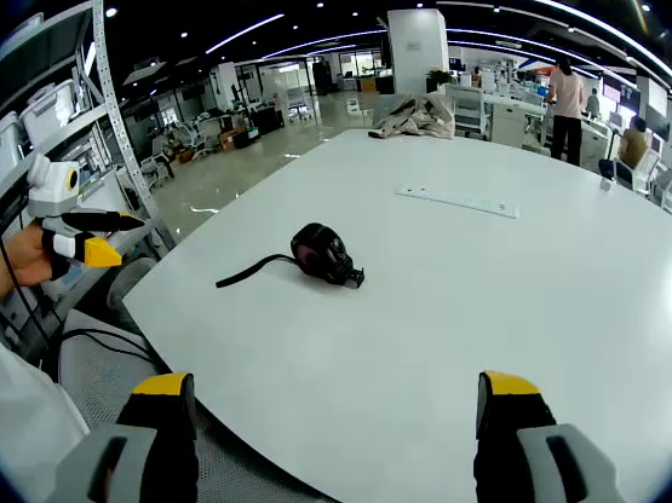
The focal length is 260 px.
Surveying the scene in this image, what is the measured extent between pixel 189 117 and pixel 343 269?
21.014ft

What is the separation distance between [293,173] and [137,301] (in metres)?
0.598

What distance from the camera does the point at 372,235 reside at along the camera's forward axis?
0.487 meters

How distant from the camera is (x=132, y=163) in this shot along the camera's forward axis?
0.722m

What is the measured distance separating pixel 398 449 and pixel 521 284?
0.310m

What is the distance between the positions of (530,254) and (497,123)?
299.2cm

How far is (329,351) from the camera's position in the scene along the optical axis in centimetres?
31.3

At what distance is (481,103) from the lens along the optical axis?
2.252 metres

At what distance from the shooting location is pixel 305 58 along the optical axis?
4865 millimetres

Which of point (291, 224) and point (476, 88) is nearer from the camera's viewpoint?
point (291, 224)

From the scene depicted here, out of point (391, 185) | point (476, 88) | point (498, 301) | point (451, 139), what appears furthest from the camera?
point (476, 88)

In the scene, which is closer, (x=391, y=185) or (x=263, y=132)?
(x=391, y=185)

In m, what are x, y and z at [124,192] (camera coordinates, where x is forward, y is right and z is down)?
(0.870, -0.988, -0.280)

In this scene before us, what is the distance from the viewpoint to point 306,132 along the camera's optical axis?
13.863ft

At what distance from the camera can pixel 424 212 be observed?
0.524 m

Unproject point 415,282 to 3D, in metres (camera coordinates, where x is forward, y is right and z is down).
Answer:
(0.380, 0.123, 0.047)

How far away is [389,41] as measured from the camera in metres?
4.100

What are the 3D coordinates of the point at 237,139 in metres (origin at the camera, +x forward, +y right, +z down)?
(4.154, -1.800, -2.066)

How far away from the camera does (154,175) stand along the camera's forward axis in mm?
3637

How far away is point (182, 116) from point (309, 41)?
3.493 meters

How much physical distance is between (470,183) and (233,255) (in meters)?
0.615

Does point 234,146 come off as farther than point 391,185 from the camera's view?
Yes

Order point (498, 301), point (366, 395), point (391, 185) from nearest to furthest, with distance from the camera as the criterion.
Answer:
point (366, 395) → point (498, 301) → point (391, 185)
